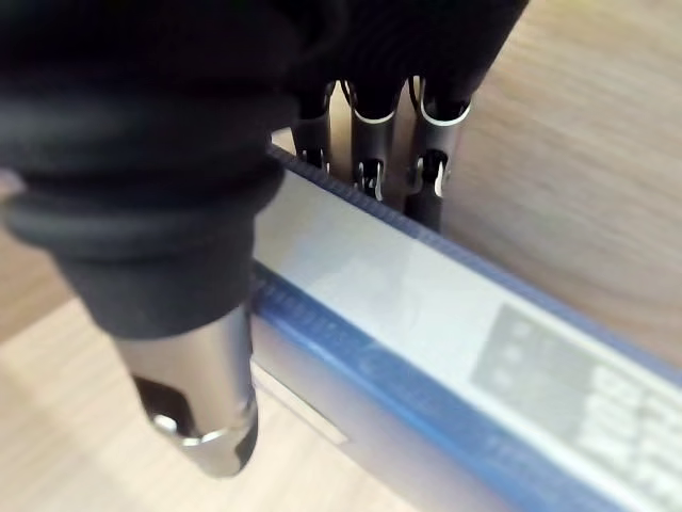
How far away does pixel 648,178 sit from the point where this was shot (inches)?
4.0 in.
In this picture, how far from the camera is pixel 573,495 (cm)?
6.9 cm.
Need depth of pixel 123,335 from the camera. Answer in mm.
57 mm.
